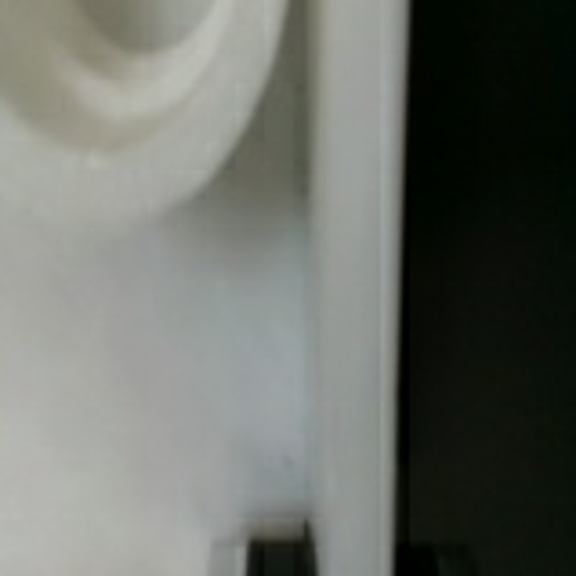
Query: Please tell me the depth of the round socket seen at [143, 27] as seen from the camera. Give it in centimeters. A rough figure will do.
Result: Maybe 9 cm.
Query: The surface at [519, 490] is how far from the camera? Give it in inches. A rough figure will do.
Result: Estimated at 4 in.
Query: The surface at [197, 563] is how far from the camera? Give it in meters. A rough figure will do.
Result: 0.11 m or so.
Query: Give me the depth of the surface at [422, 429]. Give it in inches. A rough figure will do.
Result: About 4 in from the camera.
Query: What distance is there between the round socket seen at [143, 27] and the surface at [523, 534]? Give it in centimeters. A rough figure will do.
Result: Just about 8 cm.
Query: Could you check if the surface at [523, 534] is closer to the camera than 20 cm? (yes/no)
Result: yes
